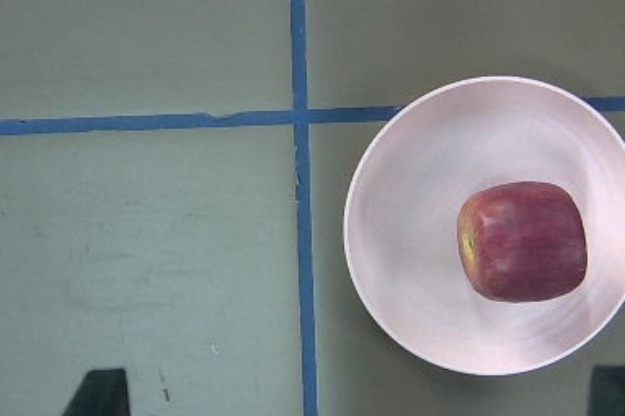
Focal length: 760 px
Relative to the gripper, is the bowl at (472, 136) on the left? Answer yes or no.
No.
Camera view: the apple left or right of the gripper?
Right for the apple.
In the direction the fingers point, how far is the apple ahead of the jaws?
Around 11.2 in forward.
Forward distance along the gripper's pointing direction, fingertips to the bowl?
Roughly 14.1 in.
